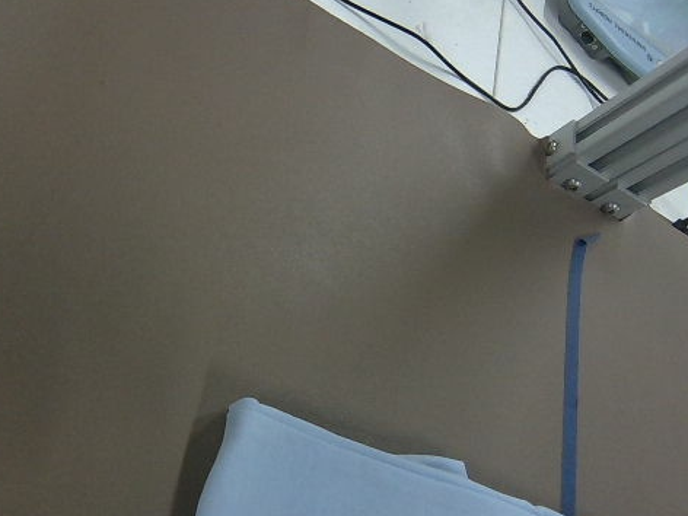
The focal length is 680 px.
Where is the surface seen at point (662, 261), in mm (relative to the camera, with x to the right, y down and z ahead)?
(208, 3, 457)

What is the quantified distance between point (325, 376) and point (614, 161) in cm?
22.2

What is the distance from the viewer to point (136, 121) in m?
0.292

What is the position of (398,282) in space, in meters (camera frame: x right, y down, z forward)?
(0.027, 0.012, 0.335)

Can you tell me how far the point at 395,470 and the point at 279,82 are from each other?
7.69 inches

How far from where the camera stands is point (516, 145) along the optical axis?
0.421 m

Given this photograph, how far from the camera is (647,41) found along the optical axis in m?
0.742

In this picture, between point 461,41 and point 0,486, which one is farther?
point 461,41

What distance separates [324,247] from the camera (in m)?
0.319

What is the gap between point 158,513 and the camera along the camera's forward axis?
0.237 metres

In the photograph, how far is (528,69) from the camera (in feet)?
2.154

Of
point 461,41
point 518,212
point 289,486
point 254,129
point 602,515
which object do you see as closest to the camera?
point 289,486

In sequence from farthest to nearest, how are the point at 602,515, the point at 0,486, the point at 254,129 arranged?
the point at 602,515 > the point at 254,129 > the point at 0,486

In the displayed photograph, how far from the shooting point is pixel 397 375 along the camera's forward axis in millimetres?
314

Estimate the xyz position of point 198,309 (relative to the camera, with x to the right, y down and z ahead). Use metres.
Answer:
(-0.059, 0.021, 0.275)

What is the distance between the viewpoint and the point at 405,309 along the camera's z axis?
331 millimetres

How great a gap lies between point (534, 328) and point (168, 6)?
0.250 metres

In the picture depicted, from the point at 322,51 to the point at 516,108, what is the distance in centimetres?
30.4

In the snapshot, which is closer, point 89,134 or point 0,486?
point 0,486

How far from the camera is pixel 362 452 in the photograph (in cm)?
28.9

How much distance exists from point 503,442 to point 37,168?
244 mm

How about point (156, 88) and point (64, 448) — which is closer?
point (64, 448)

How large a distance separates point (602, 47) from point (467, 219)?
0.429m
